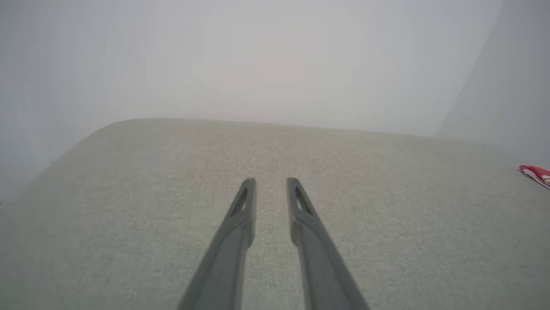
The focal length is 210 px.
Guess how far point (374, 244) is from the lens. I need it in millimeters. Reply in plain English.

Point (374, 244) is at a depth of 229mm.

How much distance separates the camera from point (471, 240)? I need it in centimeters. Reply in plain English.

In camera coordinates, point (471, 240) has a depth of 24.5cm.

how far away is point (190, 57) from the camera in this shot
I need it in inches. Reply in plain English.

Point (190, 57) sits 22.1in from the camera.

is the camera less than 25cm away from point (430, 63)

no

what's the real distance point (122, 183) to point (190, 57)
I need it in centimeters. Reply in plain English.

As the crow flies, point (122, 183) to point (190, 57) is 40.8cm.

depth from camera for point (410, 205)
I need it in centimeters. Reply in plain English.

Seen from the camera, point (410, 205) lies at a depth of 27.9cm.

